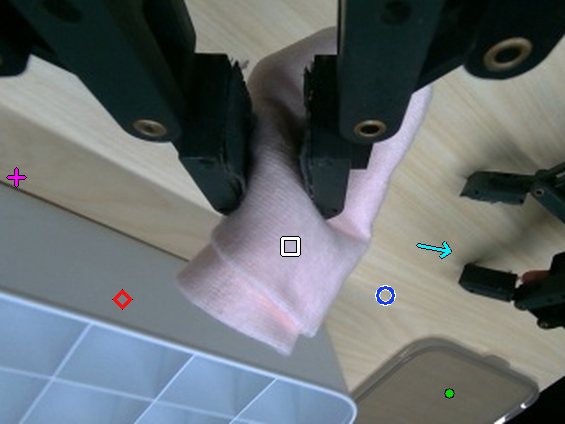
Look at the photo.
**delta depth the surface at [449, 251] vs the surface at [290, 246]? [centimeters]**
Estimated 21.0 centimeters.

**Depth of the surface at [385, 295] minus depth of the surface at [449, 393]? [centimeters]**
I'd say -9.9 centimeters.

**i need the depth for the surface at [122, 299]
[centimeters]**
Close to 20.2 centimeters.

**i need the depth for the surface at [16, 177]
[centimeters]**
22.4 centimeters from the camera.

